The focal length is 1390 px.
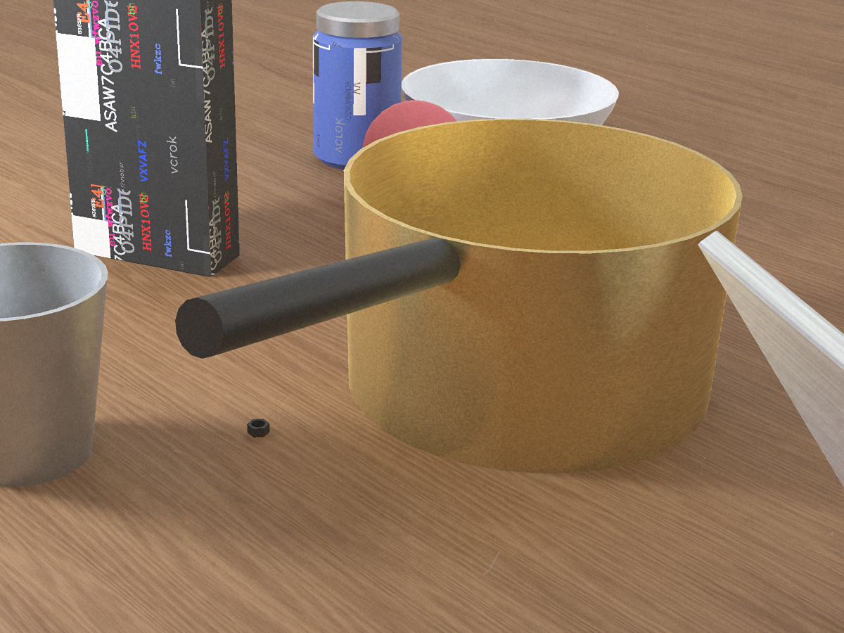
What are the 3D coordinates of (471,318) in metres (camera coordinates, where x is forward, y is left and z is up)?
(0.637, -0.023, -0.001)

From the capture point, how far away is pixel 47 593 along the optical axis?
0.571 metres

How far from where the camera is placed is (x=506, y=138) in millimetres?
796

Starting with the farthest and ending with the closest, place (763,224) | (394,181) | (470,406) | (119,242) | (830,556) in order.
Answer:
(763,224), (119,242), (394,181), (470,406), (830,556)

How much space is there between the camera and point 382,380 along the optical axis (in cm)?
68.7

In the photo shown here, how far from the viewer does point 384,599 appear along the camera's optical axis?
1.882 feet

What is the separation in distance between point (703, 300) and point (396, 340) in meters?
0.148

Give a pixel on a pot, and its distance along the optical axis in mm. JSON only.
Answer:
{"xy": [511, 315], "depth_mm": 630}

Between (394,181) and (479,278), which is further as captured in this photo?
(394,181)

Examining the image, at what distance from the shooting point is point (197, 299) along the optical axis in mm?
489

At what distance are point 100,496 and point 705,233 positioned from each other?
303 millimetres

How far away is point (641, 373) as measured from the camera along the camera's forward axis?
65.4 cm

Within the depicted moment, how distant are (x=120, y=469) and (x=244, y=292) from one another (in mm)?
192

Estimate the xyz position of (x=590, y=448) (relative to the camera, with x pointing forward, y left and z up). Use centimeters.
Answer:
(66.3, -8.0, -6.3)

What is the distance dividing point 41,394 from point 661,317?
283 mm

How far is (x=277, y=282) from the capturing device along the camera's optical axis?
1.712 ft

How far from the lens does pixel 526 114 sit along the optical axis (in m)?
1.158

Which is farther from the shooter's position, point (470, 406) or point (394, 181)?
point (394, 181)
